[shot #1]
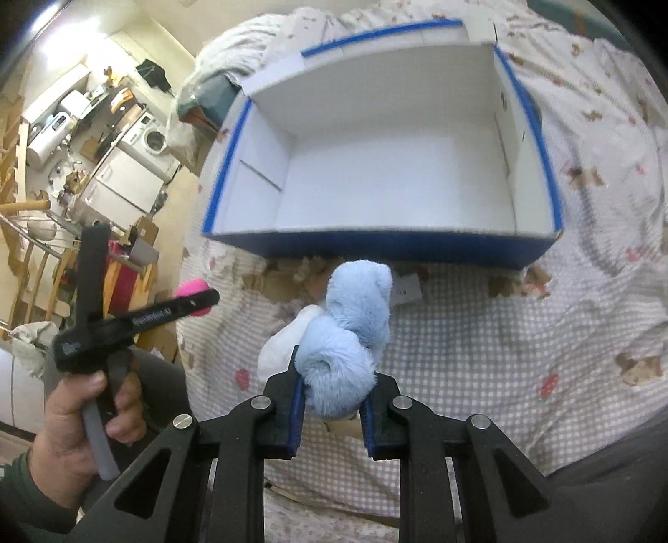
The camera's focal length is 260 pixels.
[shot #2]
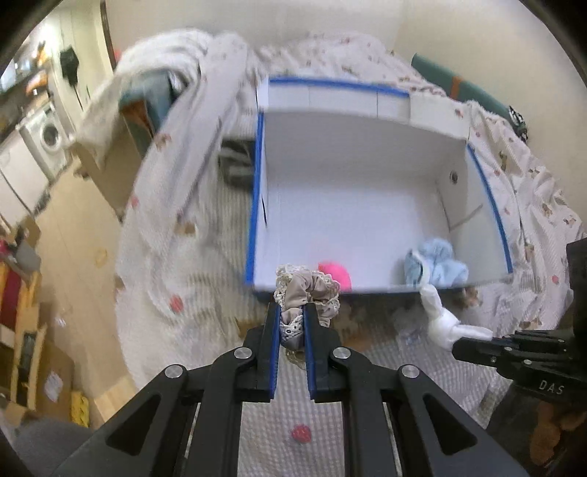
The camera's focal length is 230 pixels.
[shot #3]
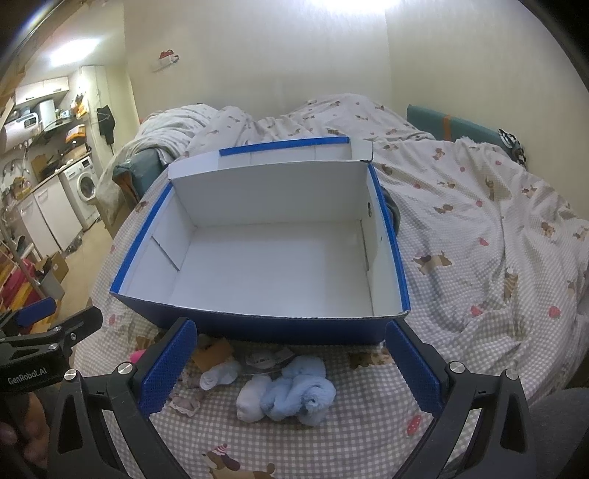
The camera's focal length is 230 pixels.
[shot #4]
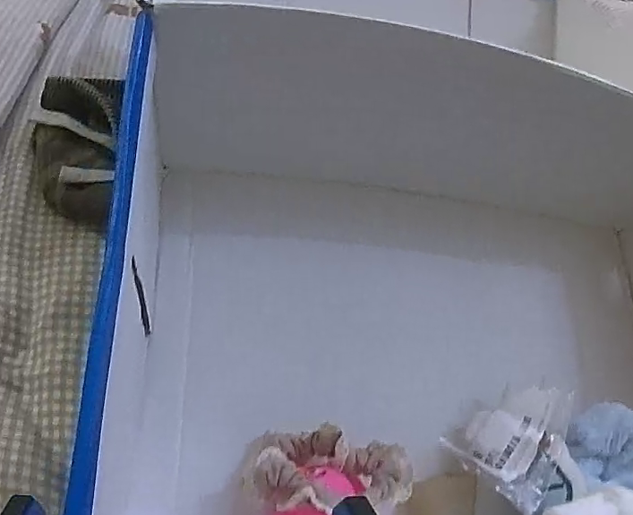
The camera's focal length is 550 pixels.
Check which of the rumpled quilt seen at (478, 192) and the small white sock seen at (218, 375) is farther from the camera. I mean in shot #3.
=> It would be the rumpled quilt.
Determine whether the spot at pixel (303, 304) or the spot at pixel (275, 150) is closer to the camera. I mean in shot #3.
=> the spot at pixel (303, 304)
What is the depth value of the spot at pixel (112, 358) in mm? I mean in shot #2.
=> It's roughly 638 mm from the lens.
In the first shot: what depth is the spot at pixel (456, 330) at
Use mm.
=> Close to 207 mm.
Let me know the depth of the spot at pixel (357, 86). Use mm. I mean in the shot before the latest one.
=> 1348 mm from the camera.
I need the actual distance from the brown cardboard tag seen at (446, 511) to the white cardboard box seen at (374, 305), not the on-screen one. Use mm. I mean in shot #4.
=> Around 116 mm.
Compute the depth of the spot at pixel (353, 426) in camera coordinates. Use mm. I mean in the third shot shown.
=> About 165 mm from the camera.
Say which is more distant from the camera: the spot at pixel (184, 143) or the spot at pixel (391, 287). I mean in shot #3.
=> The spot at pixel (184, 143) is further away.
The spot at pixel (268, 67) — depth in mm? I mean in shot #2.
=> Somewhere near 800 mm.
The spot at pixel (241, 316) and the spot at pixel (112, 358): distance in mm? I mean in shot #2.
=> I'd say 861 mm.
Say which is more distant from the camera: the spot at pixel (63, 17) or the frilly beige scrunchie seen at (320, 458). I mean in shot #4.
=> The spot at pixel (63, 17) is farther.
